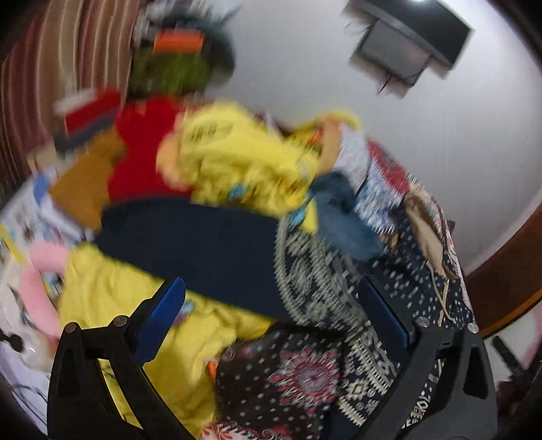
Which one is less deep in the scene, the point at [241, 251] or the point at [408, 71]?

The point at [241, 251].

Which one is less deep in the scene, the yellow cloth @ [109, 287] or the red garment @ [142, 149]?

The yellow cloth.

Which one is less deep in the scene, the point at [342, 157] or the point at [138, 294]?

The point at [138, 294].

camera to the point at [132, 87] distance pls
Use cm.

91.7 cm.

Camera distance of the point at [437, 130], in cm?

96.3 cm.

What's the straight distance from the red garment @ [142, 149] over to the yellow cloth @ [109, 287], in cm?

21.3 cm.

